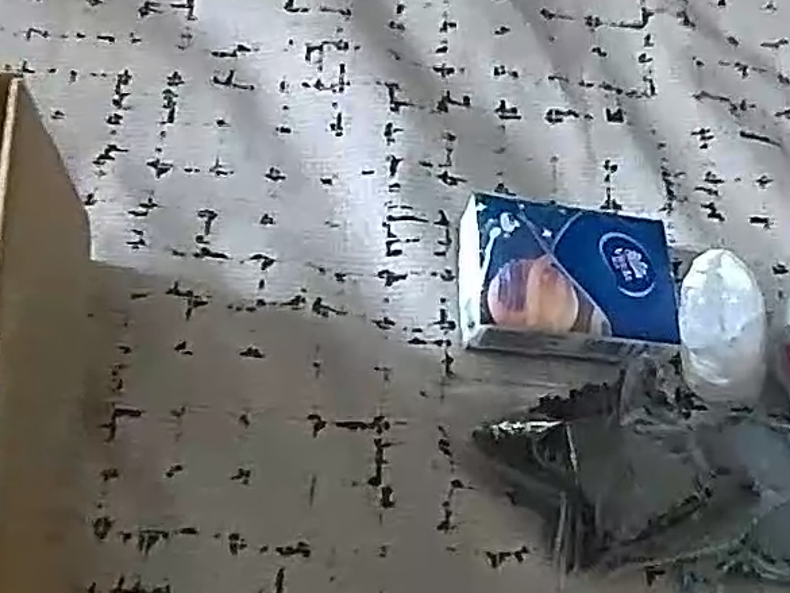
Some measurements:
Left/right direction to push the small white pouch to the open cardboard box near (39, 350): left.
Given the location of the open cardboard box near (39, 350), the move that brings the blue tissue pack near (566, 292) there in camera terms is 5.5 inches to the left, 0.8 inches down and 3.4 inches back.
